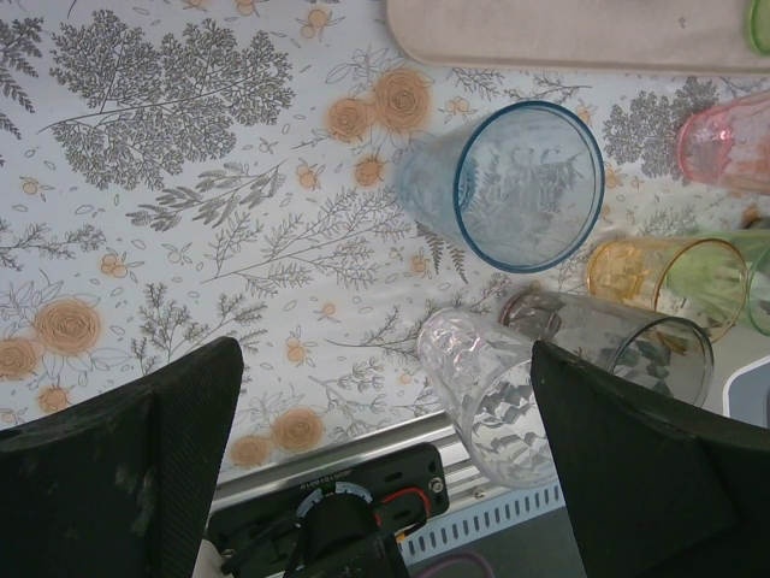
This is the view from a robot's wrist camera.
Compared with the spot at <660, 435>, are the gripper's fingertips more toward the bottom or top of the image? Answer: The gripper's fingertips are closer to the top edge than the spot at <660, 435>.
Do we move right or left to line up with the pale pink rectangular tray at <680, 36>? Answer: With the gripper as reference, the pale pink rectangular tray at <680, 36> sits to the right.
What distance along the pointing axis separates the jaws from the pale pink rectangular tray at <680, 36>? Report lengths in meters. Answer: For the fingertips to be even with the pale pink rectangular tray at <680, 36>, the arm must advance 0.325 meters.
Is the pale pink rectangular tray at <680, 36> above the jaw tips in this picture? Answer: Yes.
